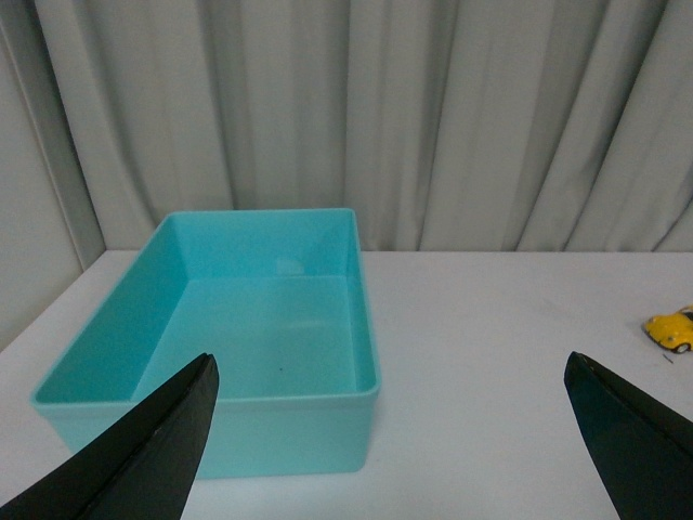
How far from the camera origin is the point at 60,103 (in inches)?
21.10

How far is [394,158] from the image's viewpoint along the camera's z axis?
0.57 metres

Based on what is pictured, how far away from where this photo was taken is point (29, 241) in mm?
518

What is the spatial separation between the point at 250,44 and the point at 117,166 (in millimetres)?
234

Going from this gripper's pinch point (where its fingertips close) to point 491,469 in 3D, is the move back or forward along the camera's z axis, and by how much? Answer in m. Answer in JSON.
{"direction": "forward", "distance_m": 0.254}

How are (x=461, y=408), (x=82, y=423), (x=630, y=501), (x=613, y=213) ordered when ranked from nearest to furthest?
(x=630, y=501)
(x=82, y=423)
(x=461, y=408)
(x=613, y=213)

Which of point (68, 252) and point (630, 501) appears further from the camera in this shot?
point (68, 252)

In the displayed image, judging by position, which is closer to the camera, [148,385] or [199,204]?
[148,385]

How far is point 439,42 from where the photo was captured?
0.50m

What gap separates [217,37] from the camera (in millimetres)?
501

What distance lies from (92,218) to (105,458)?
636 millimetres

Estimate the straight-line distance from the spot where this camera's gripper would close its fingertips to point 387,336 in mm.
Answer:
403

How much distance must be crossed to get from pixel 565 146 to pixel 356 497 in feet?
1.64

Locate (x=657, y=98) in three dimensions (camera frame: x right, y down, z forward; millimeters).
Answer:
(384, -207, 528)

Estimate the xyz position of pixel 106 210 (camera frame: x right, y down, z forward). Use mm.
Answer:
(-335, -78, 600)

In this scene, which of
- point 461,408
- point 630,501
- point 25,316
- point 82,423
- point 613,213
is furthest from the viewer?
point 613,213

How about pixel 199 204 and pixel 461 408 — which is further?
pixel 199 204

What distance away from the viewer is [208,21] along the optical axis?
1.582 ft

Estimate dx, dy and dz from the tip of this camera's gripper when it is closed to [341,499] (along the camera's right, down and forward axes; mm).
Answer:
(-12, 158, 229)

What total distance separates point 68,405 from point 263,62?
1.346ft

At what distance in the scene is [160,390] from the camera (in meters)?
0.08

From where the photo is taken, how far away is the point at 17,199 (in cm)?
50.0

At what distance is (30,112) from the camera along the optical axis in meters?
0.49

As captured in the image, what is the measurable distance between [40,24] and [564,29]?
615 millimetres

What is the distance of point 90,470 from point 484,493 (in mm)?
343

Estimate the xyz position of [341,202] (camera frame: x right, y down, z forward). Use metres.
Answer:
(-0.006, -0.089, 0.604)

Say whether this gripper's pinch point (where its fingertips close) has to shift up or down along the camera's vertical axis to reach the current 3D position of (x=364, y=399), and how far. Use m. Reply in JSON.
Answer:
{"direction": "down", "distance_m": 0.066}
